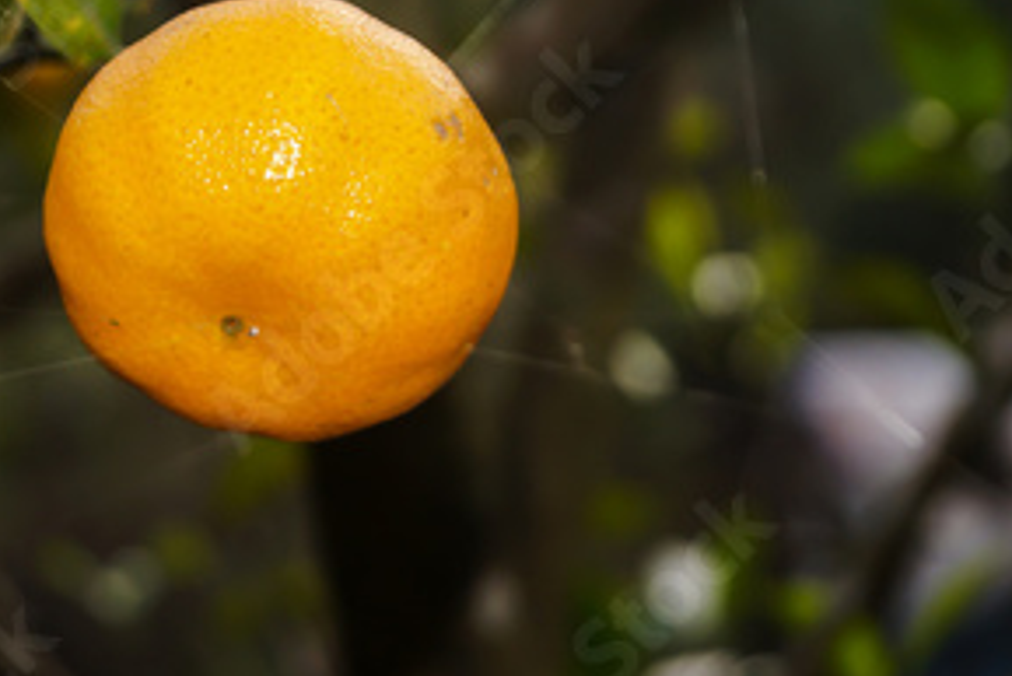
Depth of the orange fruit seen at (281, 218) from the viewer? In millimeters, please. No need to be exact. Approximately 330 millimeters
